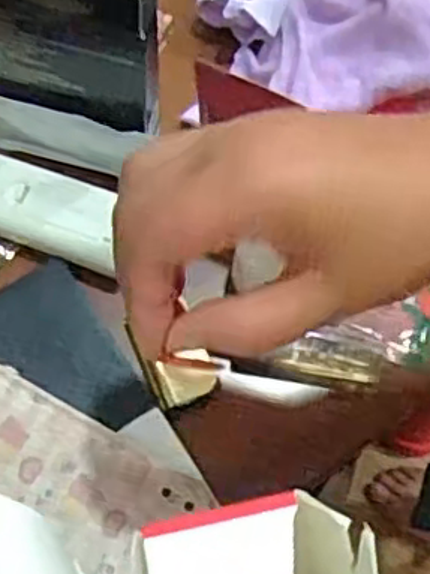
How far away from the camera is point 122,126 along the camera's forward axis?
0.510 metres

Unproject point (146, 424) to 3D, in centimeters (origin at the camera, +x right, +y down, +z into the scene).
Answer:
(-3.8, 7.5, 47.5)

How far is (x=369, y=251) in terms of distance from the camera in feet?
0.946

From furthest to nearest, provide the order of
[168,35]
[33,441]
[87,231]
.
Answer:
[168,35], [87,231], [33,441]

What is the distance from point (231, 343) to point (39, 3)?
26.8 centimetres

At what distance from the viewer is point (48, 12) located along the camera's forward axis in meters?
0.475

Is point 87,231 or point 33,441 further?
point 87,231

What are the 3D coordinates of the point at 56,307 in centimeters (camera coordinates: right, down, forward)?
(-9.6, 1.3, 52.2)

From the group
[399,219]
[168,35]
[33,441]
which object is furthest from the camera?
[168,35]

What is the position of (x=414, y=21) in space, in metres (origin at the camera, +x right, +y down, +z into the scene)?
(0.115, -0.155, 0.507)

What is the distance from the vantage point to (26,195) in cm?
51.8

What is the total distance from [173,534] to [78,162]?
300 millimetres

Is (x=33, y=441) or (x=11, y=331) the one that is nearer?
(x=33, y=441)

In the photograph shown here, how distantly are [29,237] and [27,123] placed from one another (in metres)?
0.071

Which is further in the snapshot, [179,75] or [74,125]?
[179,75]

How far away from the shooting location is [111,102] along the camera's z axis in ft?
1.648

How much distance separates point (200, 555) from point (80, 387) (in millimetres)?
204

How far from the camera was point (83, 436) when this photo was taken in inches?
18.36

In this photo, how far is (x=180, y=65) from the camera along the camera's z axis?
1.945ft

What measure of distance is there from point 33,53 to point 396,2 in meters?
0.212

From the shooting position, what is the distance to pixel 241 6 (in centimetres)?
55.7

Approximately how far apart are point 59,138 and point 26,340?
0.127 meters

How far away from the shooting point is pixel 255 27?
0.563 metres
